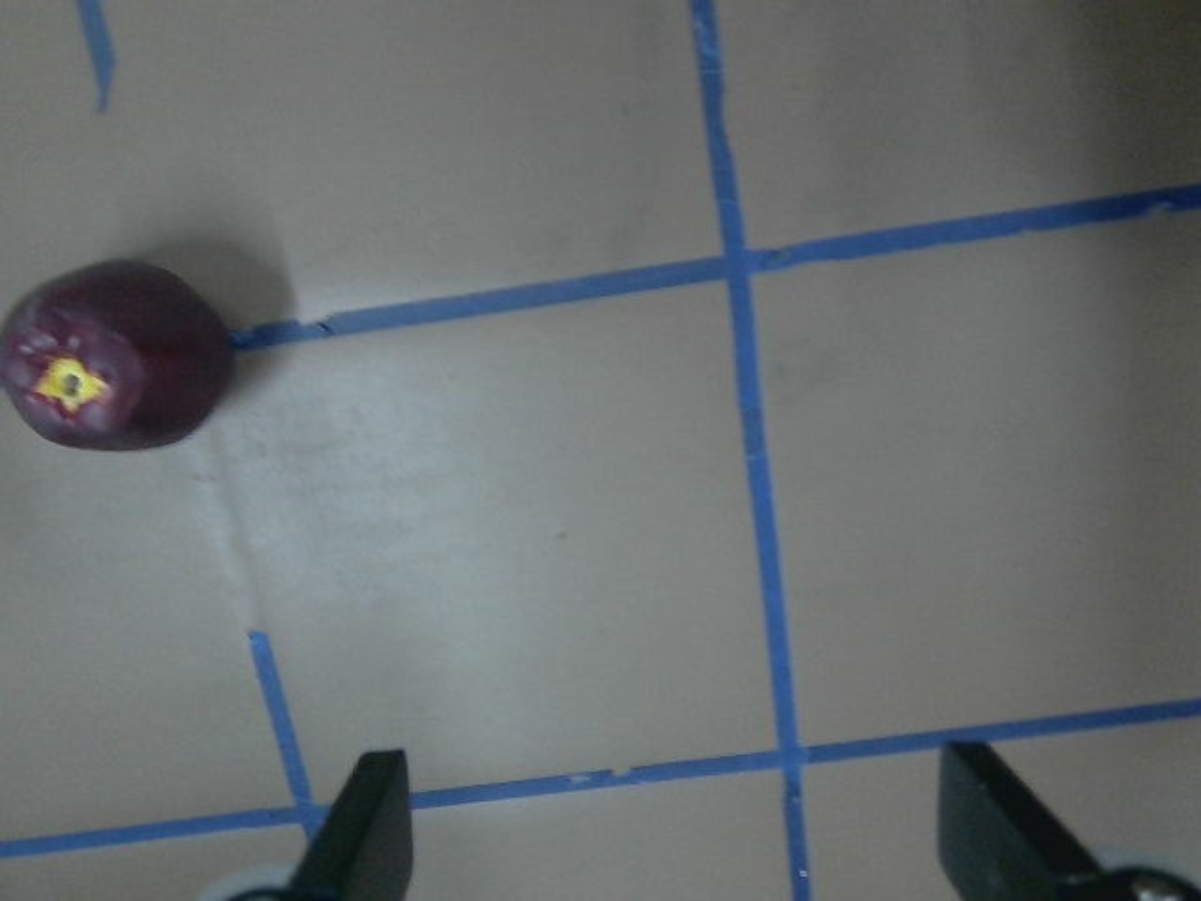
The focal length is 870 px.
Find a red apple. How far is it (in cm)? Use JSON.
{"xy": [115, 351], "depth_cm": 30.7}
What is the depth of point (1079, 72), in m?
0.35
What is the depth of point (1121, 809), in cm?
43.4
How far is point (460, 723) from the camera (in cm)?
42.6
